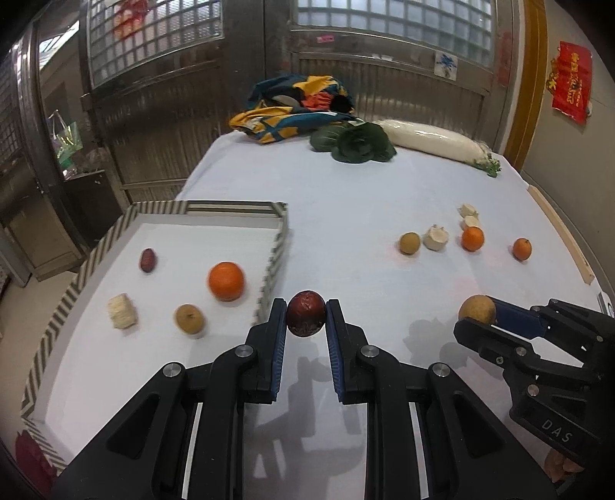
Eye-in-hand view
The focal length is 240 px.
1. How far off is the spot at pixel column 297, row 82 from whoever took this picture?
around 50.6 cm
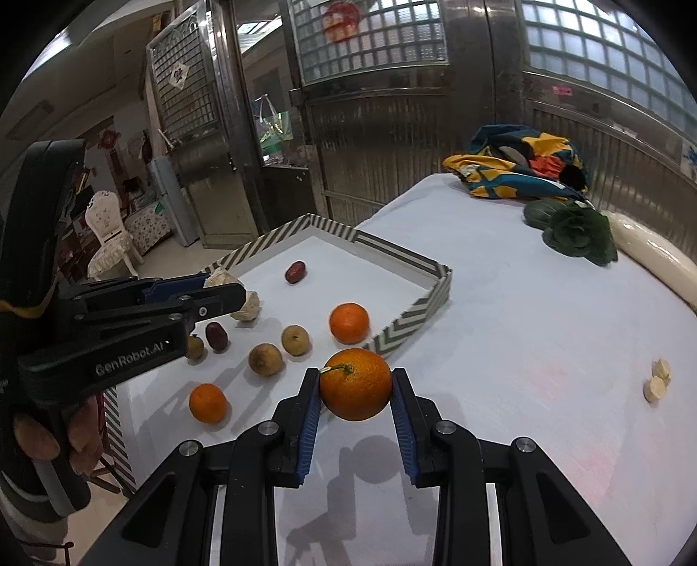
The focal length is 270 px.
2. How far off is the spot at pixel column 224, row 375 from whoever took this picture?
around 21.9 cm
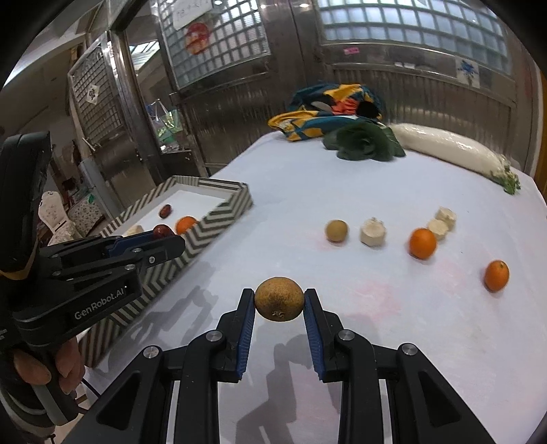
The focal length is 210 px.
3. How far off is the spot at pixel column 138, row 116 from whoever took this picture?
around 131.4 cm
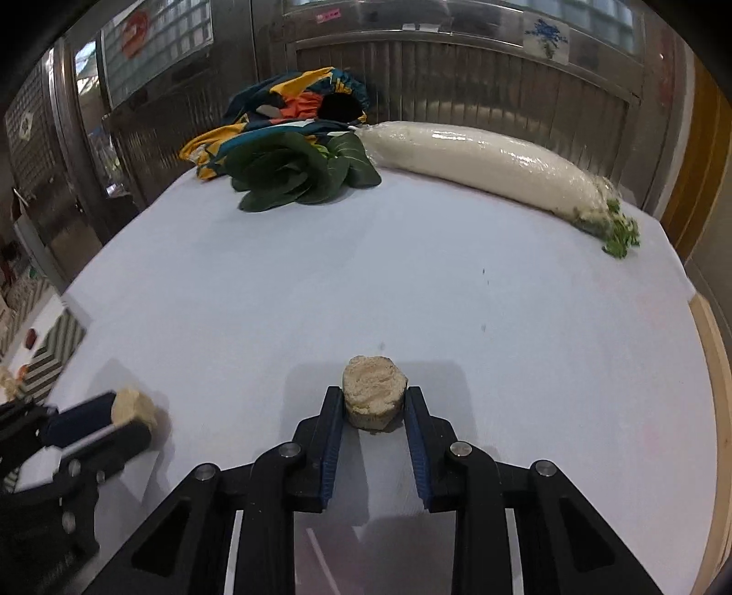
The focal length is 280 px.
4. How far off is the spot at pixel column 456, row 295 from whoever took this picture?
around 17.1 cm
